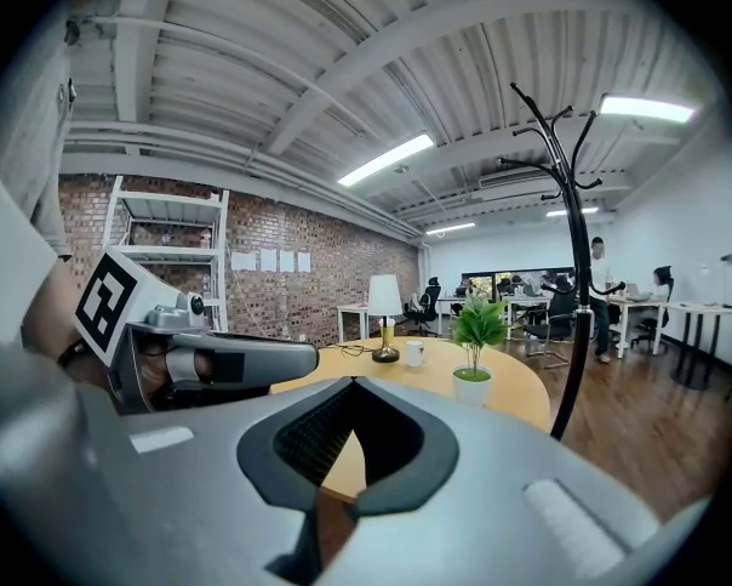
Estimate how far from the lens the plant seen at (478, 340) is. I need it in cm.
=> 40.4
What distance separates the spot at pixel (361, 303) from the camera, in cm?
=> 345.1
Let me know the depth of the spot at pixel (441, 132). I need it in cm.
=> 183.9
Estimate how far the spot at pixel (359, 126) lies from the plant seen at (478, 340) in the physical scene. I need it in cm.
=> 254.2
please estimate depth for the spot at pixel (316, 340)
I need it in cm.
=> 284.1
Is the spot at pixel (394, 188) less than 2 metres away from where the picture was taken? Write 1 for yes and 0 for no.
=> 0
